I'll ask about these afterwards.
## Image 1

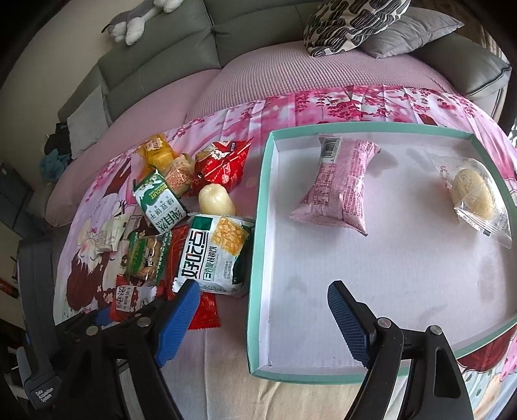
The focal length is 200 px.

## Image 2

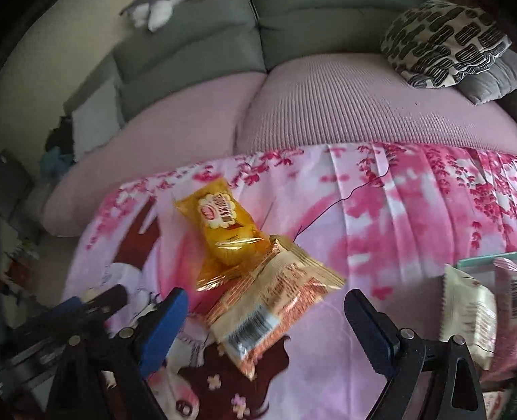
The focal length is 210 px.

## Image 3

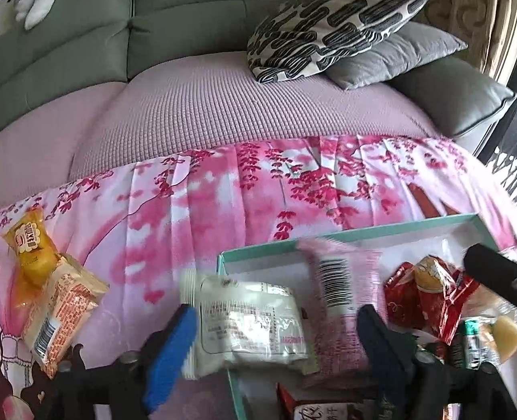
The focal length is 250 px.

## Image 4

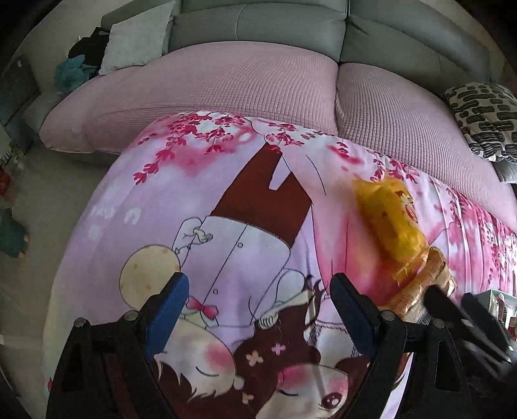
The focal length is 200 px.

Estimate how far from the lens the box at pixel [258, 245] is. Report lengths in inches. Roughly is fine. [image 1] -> 6
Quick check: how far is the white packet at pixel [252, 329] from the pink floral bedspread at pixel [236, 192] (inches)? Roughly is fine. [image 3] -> 6
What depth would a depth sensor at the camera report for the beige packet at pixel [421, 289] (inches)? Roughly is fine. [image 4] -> 5
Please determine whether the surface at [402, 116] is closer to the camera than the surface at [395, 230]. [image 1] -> No
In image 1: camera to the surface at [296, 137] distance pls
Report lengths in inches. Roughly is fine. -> 8
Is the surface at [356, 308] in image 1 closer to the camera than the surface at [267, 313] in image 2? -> Yes
